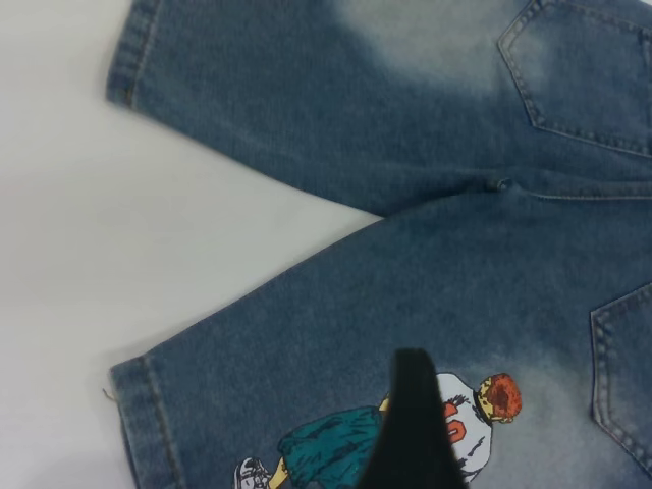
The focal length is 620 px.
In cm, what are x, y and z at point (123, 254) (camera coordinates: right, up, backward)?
(-8.8, -0.1, -26.5)

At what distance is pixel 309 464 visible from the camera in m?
0.242

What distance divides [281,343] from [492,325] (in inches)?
3.65

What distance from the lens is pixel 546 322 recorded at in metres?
0.280

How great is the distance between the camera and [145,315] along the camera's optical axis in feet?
0.839

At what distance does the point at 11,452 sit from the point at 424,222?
0.621 feet

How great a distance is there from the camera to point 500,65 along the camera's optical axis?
0.318 meters

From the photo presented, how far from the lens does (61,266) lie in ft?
0.850

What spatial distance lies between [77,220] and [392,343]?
143mm

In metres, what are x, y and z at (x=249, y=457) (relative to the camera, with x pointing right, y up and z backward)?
(-0.032, -0.079, -0.239)

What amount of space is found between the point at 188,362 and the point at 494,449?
129mm

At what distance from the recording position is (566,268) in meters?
0.292

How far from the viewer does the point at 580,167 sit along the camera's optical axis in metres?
0.312

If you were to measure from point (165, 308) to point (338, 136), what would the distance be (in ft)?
0.355

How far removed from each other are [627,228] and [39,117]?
0.904 ft

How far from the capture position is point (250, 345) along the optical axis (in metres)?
0.252

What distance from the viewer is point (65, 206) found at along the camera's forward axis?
0.268 metres

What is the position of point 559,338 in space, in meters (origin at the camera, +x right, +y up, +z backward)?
(0.100, -0.039, -0.278)
